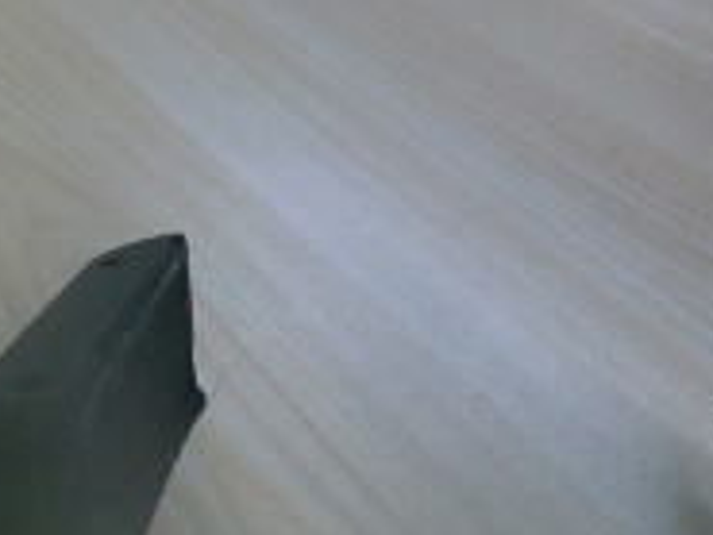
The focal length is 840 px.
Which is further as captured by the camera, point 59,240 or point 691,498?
point 59,240

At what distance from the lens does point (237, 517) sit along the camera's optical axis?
13.6 cm

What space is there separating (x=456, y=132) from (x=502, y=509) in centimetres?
7.4

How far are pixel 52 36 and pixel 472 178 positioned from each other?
0.116 meters

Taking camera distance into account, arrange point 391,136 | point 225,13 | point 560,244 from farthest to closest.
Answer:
point 225,13
point 391,136
point 560,244

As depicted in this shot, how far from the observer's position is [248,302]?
0.512 feet

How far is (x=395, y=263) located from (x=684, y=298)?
5.0 centimetres

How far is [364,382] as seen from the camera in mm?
143

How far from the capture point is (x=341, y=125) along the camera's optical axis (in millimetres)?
174

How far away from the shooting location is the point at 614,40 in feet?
0.557

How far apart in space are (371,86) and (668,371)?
0.085 metres

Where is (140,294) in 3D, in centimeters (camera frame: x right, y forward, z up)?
(-2.2, 8.8, -0.3)

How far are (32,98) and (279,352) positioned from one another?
96mm

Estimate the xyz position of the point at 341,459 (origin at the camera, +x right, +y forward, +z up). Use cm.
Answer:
(-0.2, 13.7, -3.1)

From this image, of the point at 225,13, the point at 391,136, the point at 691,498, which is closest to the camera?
the point at 691,498

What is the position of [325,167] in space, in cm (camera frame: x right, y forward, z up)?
(-0.6, 16.8, 2.0)

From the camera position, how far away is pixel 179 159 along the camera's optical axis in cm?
17.8

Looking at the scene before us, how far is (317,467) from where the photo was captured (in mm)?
137

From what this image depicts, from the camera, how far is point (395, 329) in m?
0.147

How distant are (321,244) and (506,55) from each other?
0.188 ft

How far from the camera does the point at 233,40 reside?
194mm

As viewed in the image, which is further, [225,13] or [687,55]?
[225,13]

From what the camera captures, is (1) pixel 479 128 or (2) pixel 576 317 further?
(1) pixel 479 128
